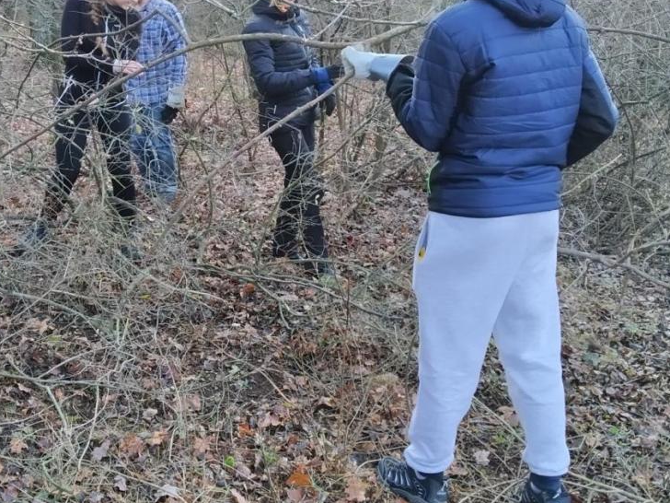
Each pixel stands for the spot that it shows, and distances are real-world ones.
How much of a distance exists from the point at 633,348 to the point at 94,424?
2.84 metres

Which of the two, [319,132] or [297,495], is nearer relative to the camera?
[297,495]

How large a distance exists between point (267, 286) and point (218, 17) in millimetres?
4535

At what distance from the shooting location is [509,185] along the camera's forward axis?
7.78ft

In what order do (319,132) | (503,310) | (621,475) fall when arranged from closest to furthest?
1. (503,310)
2. (621,475)
3. (319,132)

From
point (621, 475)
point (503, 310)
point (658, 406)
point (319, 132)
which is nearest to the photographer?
point (503, 310)

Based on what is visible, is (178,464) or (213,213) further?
(213,213)

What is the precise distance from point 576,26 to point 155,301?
7.79 ft

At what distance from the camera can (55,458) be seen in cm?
290

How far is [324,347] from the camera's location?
3.84m

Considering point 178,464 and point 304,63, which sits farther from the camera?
point 304,63

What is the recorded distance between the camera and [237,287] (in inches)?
168

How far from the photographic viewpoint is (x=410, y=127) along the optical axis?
236 centimetres

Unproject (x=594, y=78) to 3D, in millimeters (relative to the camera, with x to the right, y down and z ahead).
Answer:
(770, -523, 2451)

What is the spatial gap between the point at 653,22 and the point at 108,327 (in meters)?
4.31

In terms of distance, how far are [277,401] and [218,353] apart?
0.42 metres

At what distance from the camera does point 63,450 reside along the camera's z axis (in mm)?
2990

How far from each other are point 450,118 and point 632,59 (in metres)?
3.75

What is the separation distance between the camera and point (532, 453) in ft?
9.22

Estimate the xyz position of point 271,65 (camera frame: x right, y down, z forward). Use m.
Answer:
(-0.34, -1.01, 4.21)

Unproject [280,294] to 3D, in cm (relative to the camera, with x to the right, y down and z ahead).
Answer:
(-29, 22, 414)

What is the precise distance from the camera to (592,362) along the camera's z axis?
4.22 meters

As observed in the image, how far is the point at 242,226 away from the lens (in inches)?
175
